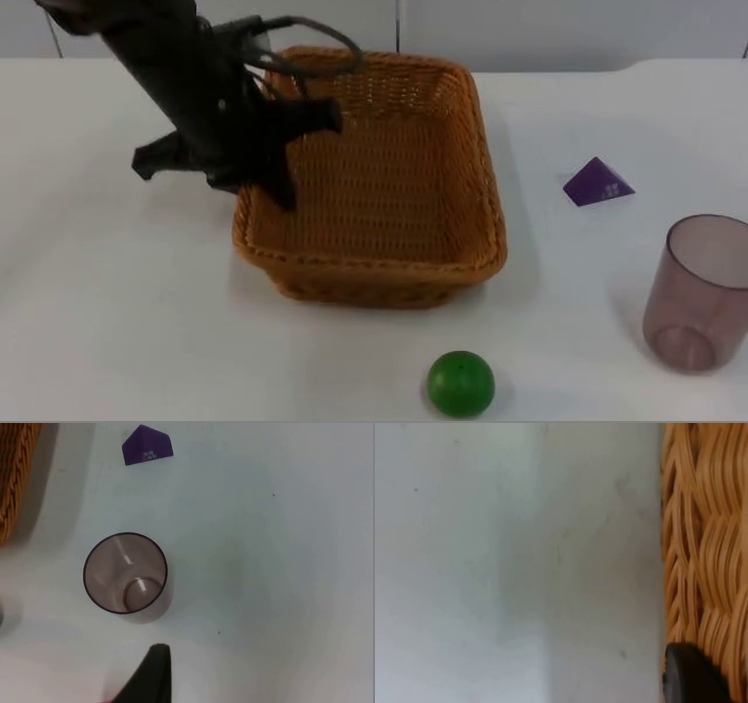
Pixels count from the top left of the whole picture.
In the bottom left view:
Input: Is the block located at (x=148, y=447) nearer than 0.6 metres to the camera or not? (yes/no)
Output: yes
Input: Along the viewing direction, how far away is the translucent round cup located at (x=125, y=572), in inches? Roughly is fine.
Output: 15 inches
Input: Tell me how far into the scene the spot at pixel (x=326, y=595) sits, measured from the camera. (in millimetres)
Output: 383 millimetres
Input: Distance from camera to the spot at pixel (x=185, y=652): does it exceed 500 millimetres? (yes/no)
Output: no
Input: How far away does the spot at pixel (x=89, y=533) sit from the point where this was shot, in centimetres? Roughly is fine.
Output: 41 centimetres
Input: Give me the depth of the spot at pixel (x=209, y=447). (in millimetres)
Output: 440 millimetres
